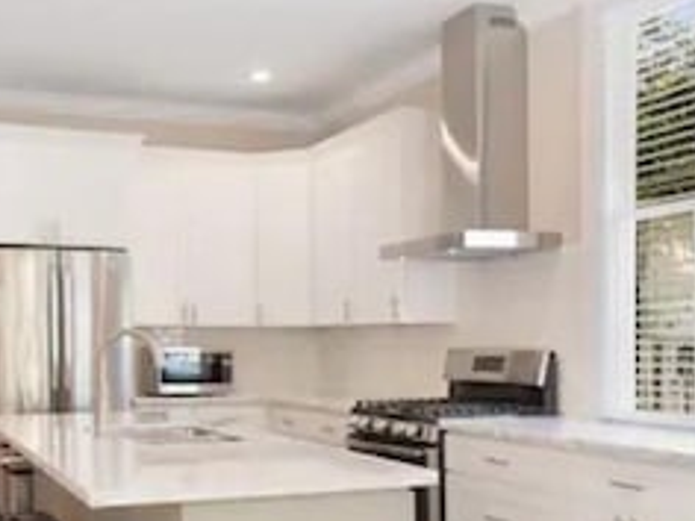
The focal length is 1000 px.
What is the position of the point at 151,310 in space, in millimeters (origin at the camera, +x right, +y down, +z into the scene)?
(-1211, 309, 6035)

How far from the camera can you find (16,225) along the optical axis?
17.9 ft

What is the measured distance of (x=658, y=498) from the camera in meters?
3.30

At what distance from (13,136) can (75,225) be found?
60cm

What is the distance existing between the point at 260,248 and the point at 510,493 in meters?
2.88

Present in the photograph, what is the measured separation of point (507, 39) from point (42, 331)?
281 centimetres

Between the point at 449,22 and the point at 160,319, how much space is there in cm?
245

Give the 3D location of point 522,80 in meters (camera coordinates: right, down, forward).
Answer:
(0.77, -0.81, 4.87)

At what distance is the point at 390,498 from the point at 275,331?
13.4 feet

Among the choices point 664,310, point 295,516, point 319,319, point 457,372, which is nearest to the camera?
point 295,516

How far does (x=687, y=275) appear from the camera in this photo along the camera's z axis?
4.16 meters

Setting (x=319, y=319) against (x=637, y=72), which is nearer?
(x=637, y=72)

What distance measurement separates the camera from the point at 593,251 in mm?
4467

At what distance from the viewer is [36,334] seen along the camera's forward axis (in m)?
5.32

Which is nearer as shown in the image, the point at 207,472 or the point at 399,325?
the point at 207,472

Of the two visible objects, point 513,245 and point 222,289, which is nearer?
point 513,245

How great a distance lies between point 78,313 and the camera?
545 centimetres

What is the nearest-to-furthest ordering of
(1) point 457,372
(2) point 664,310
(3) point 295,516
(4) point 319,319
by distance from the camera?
(3) point 295,516
(2) point 664,310
(1) point 457,372
(4) point 319,319

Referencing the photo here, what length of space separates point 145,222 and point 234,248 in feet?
1.95

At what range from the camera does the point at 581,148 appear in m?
4.57

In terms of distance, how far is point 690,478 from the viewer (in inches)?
126

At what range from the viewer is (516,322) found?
16.0 ft

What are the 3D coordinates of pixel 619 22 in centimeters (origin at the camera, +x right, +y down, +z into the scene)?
(109, -96, 444)
